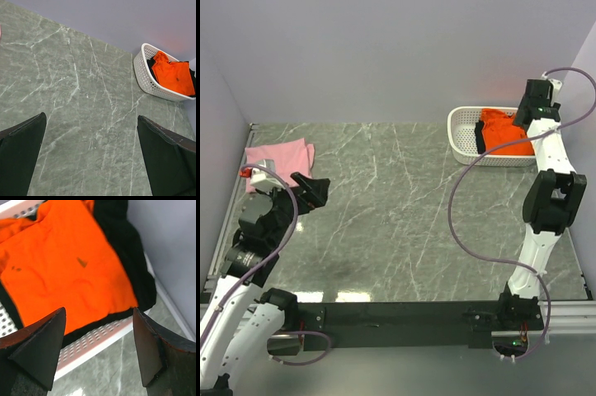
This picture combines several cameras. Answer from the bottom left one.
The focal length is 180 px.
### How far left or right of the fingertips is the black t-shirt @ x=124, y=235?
Roughly 30mm right.

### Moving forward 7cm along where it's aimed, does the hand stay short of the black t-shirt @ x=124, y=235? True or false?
true

